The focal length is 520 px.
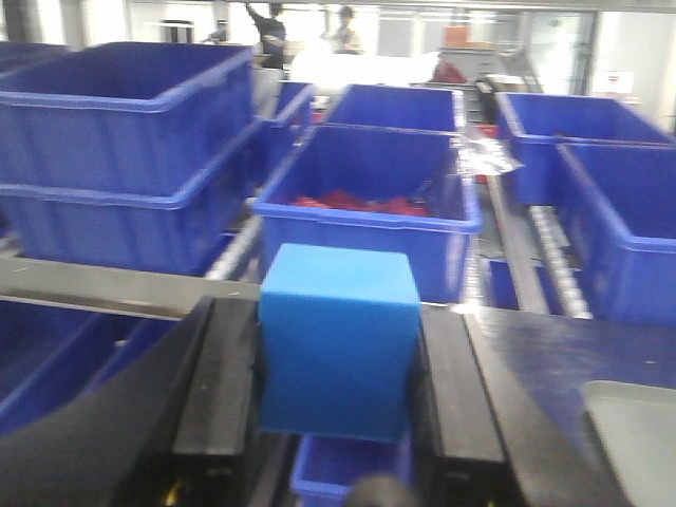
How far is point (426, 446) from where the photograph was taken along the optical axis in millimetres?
86

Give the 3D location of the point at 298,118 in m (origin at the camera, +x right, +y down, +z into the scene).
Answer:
(-0.067, -0.300, 1.400)

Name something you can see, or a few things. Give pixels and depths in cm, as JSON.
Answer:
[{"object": "blue block", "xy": [338, 344], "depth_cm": 10.7}, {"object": "shelf rail", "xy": [105, 285], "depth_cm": 88.1}]

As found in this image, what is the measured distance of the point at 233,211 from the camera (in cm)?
108.7

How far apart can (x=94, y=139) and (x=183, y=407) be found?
2.691 ft

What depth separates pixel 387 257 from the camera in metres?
0.126

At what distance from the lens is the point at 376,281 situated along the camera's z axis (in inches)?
4.36

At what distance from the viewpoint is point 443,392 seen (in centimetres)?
8.9

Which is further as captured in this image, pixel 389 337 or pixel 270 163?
pixel 270 163

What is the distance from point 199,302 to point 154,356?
2.1 centimetres

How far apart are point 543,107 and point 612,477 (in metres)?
1.243

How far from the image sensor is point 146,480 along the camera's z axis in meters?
0.067

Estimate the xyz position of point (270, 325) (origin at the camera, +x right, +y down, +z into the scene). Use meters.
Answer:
(-0.011, 0.019, 0.106)

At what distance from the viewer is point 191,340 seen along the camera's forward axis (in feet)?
0.318

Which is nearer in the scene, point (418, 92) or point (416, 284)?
point (416, 284)

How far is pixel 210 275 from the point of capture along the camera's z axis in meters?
0.963

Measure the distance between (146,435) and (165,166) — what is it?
79.6 centimetres
